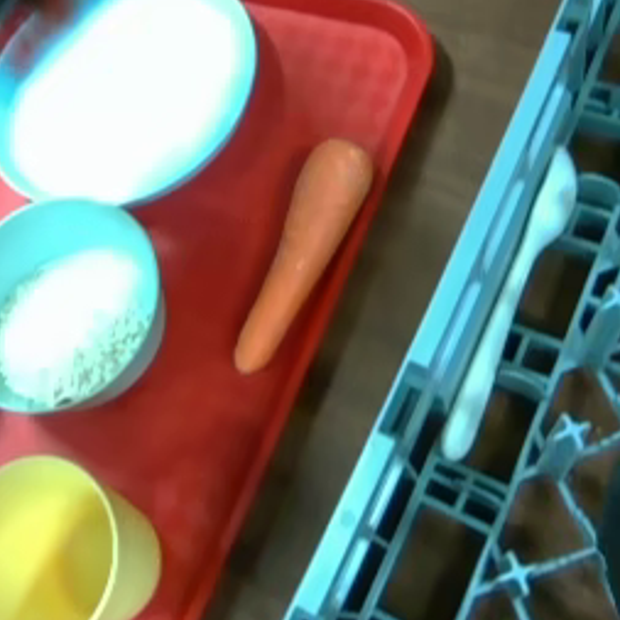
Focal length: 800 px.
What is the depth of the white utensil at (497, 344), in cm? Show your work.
Real span ≈ 15.0 cm
Edges: (451, 459), (571, 161)
Apparent span = sqrt((571 - 451)^2 + (459 - 161)^2) = 321 px
Distance from the camera = focal length * real span / apparent span = 800 * 15.0 / 321 = 37.4 cm
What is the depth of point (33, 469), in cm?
33.6
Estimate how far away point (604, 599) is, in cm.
32.2
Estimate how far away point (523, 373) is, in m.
0.361
